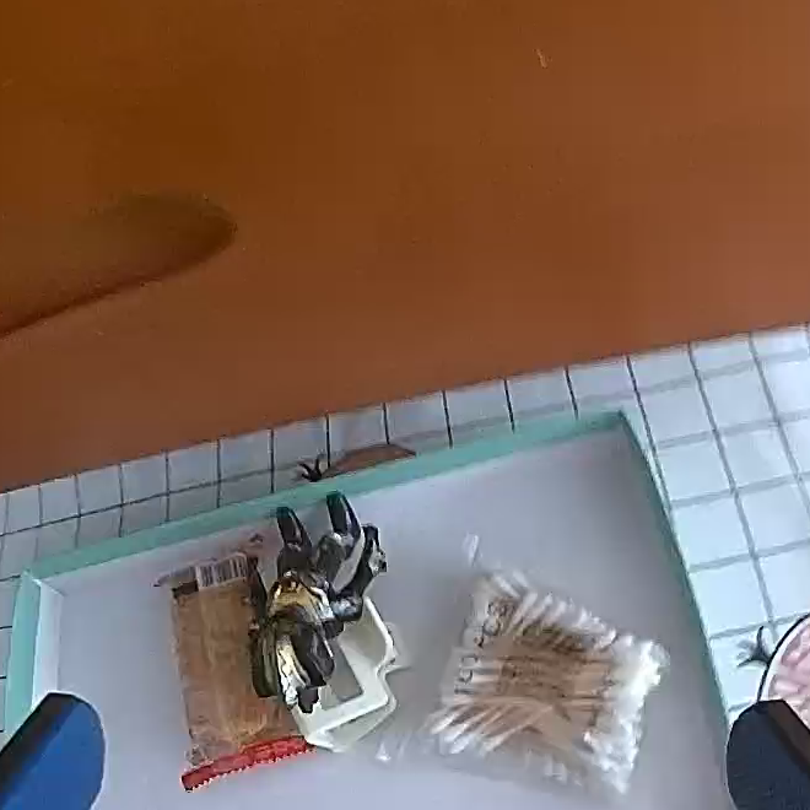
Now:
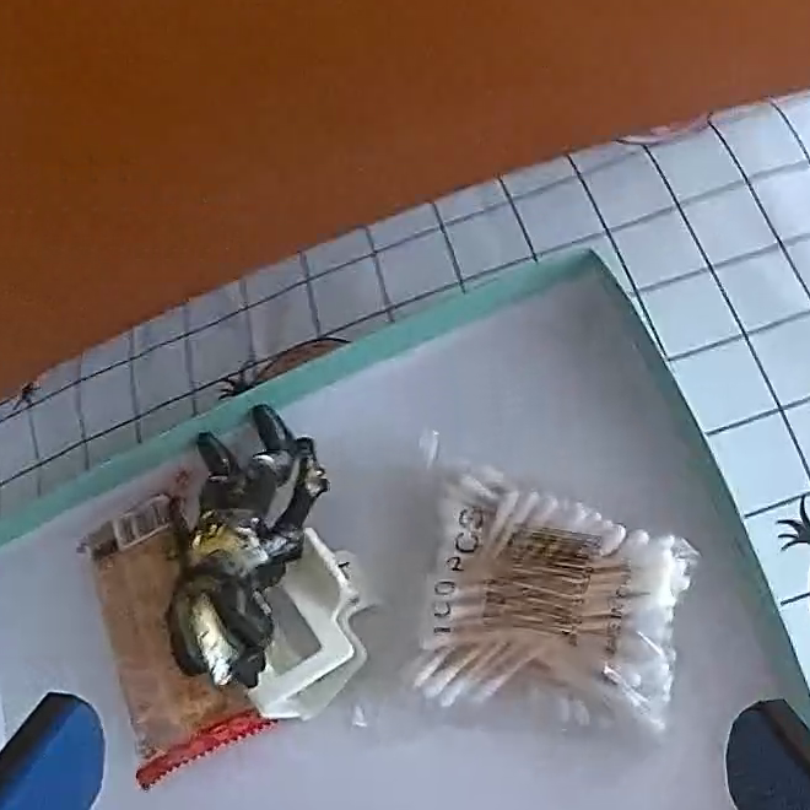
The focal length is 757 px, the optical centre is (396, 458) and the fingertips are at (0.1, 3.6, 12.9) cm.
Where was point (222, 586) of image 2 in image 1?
[301, 630]
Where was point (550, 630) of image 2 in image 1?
[547, 702]
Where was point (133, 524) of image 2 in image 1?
[213, 571]
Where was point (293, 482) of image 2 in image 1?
[357, 559]
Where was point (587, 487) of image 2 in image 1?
[590, 597]
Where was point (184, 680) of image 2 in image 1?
[247, 703]
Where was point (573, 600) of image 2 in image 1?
[568, 681]
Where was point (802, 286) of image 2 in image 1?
[788, 456]
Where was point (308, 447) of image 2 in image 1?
[372, 533]
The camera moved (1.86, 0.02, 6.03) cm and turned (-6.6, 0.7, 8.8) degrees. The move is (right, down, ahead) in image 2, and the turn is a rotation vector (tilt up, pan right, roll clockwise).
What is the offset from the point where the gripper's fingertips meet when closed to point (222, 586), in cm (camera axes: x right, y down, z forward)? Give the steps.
Same point in image 1: (301, 630)
Lens distortion: small
Corrected for the turn = (301, 630) rotated by (6.6, -0.7, -8.8) degrees = (314, 554)
Shift in x = 314 - 222 = 92 px
Pixels from centre = 314 - 396 = -82 px
Depth = (focal length * move right - pixels from centre * move ahead) / shift = (757 * 1.86 - (-82) * 6.03) / 92 = (1408.02 - (-494.46)) / 92 = 1902.48 / 92 = 20.7 cm
Right of the camera ≈ -4.9 cm
Down from the camera ≈ 3.6 cm
From the fingertips = (right, down, depth) - fingertips = (-4.9, 3.6, 20.7) - (0.1, 3.6, 12.9) = (-5.0, 0.0, 7.8) cm
Would closing now pinch that exact spot? no
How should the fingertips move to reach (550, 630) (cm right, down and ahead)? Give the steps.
Same point in image 1: (547, 702)
Lens distortion: too large to triangulate
Estimated depth ≈ 21.3 cm
Right of the camera ≈ 4.5 cm
Down from the camera ≈ 5.0 cm
From the fingertips = (right, down, depth) - fingertips = (4.5, 5.0, 21.3) - (0.1, 3.6, 12.9) = (4.4, 1.4, 8.4) cm
Would closing now pinch that exact spot? no
